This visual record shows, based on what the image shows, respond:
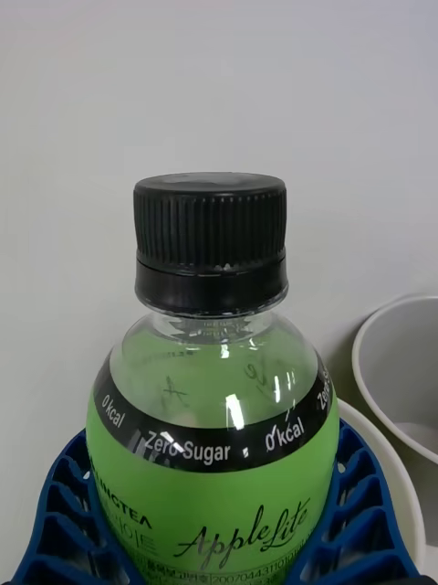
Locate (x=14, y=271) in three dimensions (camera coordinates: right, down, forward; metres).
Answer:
(-0.138, -0.016, 0.241)

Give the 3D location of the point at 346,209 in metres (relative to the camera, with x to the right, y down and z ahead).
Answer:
(0.113, -0.075, 0.315)

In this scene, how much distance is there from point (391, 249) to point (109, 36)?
0.30 metres

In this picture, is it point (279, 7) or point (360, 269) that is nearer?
point (279, 7)

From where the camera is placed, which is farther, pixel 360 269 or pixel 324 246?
pixel 360 269

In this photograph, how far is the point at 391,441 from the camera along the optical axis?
1.008 ft

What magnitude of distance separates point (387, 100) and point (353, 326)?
22.0 cm

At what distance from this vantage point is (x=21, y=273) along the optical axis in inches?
9.57

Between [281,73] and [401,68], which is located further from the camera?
[401,68]

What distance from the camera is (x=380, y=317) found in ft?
1.28

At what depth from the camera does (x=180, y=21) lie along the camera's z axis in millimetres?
222

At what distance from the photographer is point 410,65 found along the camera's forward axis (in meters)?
0.28

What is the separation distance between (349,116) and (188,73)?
133 millimetres

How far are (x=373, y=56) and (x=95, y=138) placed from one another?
0.22 metres

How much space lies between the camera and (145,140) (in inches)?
9.44

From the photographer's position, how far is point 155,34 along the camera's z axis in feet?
0.72

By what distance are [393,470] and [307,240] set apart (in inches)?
7.66

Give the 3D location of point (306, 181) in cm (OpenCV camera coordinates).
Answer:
(7.2, -9.2, 29.1)

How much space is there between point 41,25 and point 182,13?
8.3 centimetres

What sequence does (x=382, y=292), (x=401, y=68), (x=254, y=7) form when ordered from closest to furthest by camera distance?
(x=254, y=7) < (x=401, y=68) < (x=382, y=292)

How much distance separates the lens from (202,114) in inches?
9.70

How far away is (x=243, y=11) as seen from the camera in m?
0.23

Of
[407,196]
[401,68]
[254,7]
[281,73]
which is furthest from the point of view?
[407,196]
